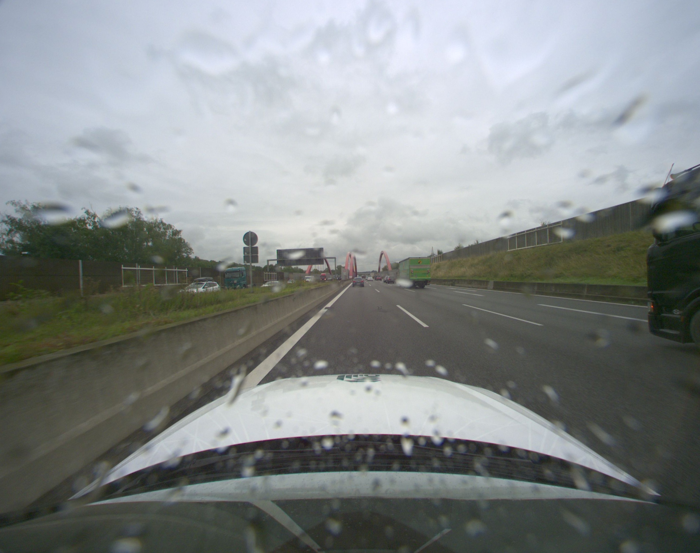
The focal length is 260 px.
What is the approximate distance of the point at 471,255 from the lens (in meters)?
53.0

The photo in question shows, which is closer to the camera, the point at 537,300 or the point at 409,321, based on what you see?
the point at 409,321

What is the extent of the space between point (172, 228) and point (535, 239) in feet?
193

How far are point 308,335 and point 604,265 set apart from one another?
23311 mm

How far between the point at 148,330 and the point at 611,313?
14105 mm

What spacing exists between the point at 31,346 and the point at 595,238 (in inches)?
1296

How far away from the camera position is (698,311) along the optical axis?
485cm

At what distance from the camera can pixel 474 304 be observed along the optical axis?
13.6 meters

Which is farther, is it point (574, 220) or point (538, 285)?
point (574, 220)

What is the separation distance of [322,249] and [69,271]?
57.5 metres

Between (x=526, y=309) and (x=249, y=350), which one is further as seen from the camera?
(x=526, y=309)

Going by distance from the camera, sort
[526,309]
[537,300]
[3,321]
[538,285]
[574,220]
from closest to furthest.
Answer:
[3,321]
[526,309]
[537,300]
[538,285]
[574,220]

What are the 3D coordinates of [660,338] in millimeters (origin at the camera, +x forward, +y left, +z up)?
(6071, -7098, -1457)

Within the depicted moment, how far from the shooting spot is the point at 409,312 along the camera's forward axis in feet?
36.5

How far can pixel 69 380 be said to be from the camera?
217 centimetres

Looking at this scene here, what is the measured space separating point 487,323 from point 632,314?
245 inches

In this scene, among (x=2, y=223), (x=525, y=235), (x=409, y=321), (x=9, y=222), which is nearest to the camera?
(x=409, y=321)

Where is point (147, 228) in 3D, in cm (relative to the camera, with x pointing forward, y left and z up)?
(5150, 4074, 895)

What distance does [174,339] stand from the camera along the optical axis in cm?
343

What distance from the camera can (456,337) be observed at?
6.51 metres

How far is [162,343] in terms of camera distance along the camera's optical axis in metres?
3.23

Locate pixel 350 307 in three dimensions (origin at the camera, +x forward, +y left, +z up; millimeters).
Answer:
(12826, 220, -1596)

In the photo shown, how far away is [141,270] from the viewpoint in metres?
30.3
